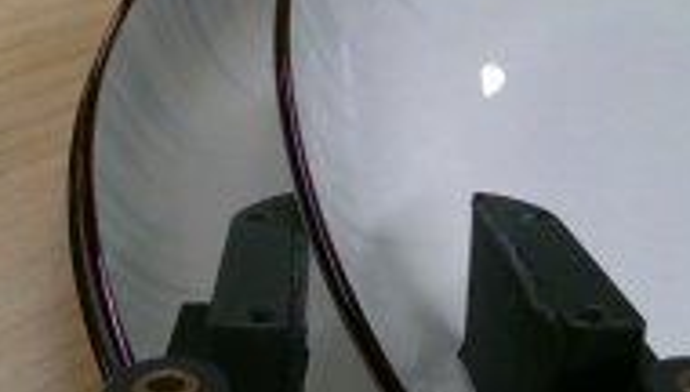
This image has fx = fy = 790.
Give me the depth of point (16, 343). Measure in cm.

About 13.2 centimetres

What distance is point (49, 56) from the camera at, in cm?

About 16.8 centimetres

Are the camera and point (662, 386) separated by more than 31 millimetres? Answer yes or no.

Yes

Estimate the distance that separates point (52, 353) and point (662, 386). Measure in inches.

About 4.0 inches

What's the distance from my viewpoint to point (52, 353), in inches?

About 5.3 inches

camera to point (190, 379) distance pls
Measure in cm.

About 6.9 centimetres

